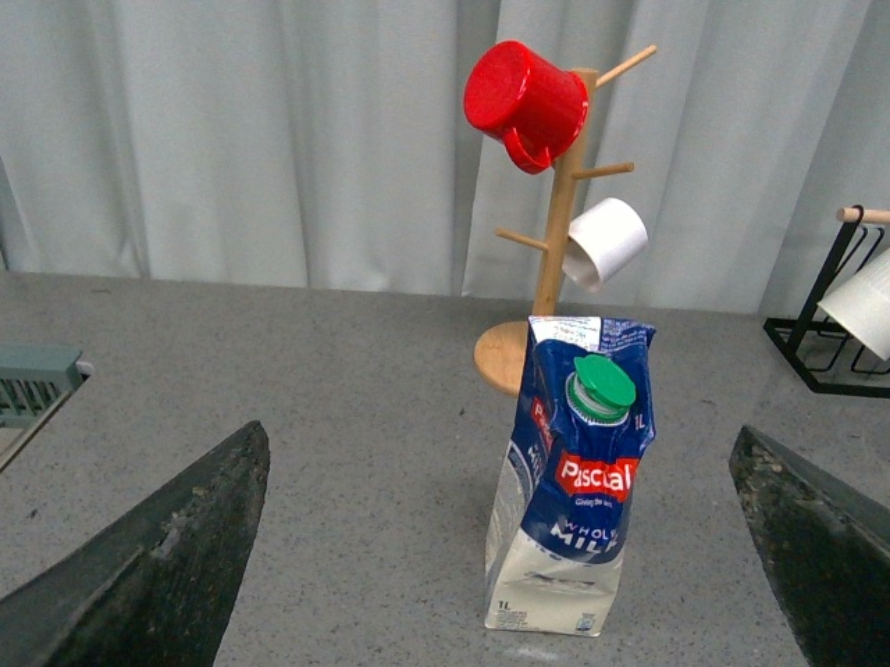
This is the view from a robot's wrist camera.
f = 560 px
Distance from the fingertips to the cup at (607, 235): 18 inches.
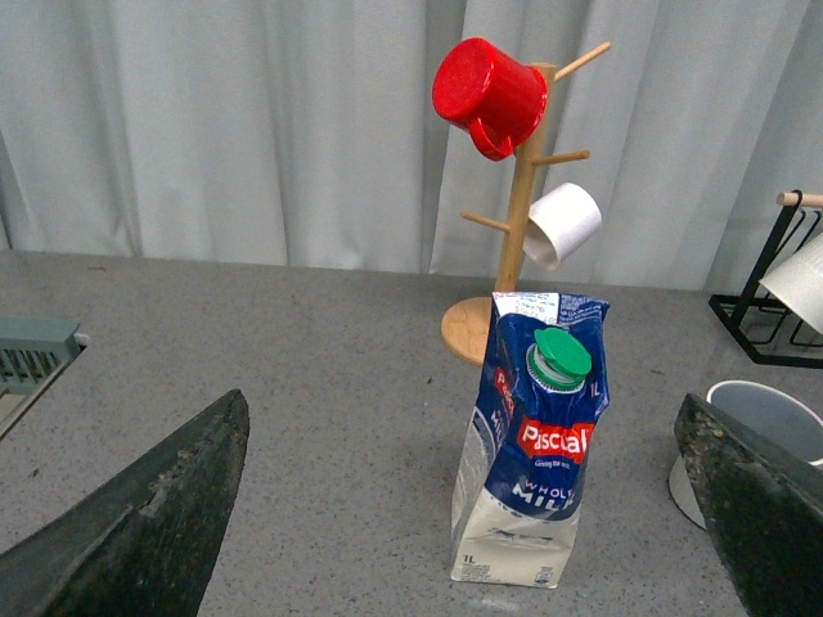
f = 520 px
Distance from the fingertips to the cup at (563, 217): 18 inches.
